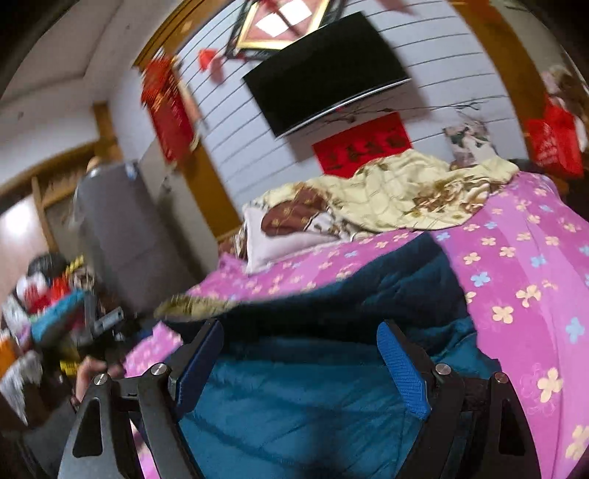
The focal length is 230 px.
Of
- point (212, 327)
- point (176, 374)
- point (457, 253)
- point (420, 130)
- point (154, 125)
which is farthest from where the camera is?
point (154, 125)

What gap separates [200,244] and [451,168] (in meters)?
1.809

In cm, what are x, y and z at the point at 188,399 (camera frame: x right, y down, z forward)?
(-4.0, 5.1, 6.6)

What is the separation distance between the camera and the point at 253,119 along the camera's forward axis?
1117 mm

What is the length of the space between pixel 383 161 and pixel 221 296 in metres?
0.905

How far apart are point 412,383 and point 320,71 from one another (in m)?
1.143

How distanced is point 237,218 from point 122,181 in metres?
0.908

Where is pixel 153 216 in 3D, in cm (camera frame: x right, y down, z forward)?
(-102.9, -32.2, 138.3)

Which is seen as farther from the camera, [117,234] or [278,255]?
[117,234]

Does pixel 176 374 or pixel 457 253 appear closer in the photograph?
pixel 176 374

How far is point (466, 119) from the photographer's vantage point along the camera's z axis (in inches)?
26.48

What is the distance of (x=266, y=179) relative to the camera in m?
1.286

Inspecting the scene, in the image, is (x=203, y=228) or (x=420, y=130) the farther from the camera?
(x=203, y=228)

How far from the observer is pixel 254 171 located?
128.5 centimetres

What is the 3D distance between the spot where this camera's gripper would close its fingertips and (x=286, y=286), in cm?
51.4

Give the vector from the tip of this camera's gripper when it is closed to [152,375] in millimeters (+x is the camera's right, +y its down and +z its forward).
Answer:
(-54, 6, -65)

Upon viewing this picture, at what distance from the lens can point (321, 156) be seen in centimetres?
109.2

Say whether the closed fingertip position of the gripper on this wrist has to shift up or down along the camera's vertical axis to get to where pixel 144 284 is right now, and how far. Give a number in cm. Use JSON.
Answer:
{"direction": "down", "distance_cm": 11.4}

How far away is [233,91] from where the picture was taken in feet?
3.471

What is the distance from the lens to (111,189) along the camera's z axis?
109.2cm

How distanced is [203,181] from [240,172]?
31.9cm

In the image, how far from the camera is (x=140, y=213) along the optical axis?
1.290m

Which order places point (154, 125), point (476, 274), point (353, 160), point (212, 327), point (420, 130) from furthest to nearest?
1. point (154, 125)
2. point (353, 160)
3. point (420, 130)
4. point (476, 274)
5. point (212, 327)

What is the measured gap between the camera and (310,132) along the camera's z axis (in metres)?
1.048

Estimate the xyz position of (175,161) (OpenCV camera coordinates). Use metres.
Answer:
(-0.899, -0.744, 1.402)

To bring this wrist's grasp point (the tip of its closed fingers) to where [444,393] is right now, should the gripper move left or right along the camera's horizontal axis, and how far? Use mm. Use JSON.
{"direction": "right", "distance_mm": 48}

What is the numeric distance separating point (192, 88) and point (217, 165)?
0.642 metres
